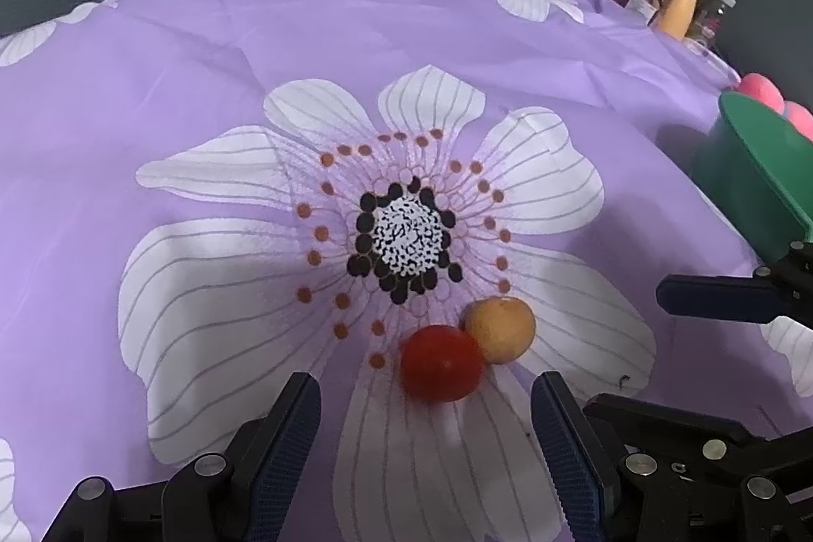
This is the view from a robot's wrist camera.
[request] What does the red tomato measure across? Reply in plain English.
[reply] To grasp the red tomato, the gripper must open about 2.9 cm.
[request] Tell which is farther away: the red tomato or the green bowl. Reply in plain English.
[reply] Between the red tomato and the green bowl, the greater distance from the camera belongs to the green bowl.
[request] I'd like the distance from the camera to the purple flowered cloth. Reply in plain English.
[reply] The range from the camera to the purple flowered cloth is 13.1 cm.
